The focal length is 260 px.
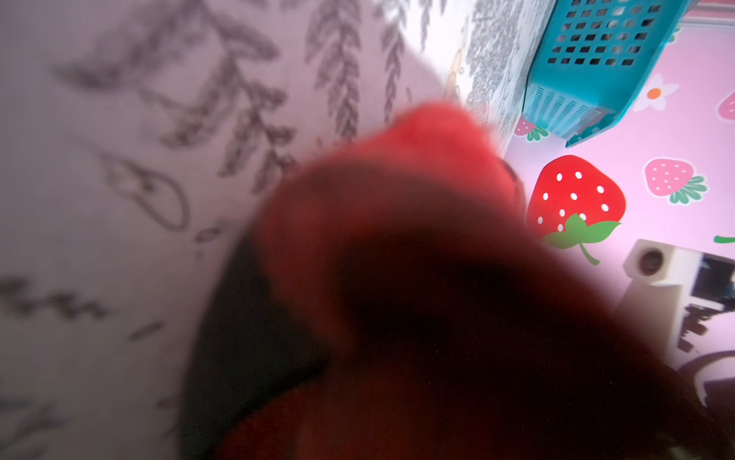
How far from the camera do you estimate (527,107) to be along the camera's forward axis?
17.18 inches

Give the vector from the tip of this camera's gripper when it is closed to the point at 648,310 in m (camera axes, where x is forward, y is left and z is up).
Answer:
(0.103, -0.224, 0.001)

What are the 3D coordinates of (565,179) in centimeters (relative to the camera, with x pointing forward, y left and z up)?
(54.0, -43.6, 11.8)

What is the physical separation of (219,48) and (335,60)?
21 millimetres

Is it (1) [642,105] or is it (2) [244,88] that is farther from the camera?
(1) [642,105]

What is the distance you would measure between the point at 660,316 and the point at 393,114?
260 millimetres

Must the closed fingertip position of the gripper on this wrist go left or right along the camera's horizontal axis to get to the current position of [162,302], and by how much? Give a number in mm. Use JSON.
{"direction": "left", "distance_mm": 24}

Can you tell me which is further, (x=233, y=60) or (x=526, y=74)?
(x=526, y=74)

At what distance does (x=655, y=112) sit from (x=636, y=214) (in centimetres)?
17.0

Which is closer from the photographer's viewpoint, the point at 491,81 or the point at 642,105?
the point at 491,81

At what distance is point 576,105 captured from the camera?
316mm

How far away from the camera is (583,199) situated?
531 millimetres

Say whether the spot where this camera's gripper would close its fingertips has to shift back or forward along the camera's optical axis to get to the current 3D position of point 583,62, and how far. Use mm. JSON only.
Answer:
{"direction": "forward", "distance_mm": 191}

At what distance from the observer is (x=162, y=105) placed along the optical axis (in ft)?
0.087

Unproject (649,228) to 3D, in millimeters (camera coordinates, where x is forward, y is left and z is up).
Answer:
(491, -558, 21)

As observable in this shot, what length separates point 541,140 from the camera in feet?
1.788

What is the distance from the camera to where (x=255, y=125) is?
36 millimetres

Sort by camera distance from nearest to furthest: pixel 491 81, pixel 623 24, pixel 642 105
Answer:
pixel 491 81
pixel 623 24
pixel 642 105

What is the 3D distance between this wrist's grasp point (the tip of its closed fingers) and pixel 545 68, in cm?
38.9

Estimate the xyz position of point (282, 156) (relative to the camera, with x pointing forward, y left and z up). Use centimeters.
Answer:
(4.1, 1.2, 1.2)

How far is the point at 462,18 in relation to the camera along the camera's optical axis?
0.083m

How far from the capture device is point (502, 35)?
0.440 feet

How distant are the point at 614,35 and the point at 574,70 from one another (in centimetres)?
3.6

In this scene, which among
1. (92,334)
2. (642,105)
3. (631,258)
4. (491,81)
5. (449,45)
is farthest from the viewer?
(642,105)

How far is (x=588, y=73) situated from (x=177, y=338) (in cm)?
41.1

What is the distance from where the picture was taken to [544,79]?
308 mm

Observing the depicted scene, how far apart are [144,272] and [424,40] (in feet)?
0.249
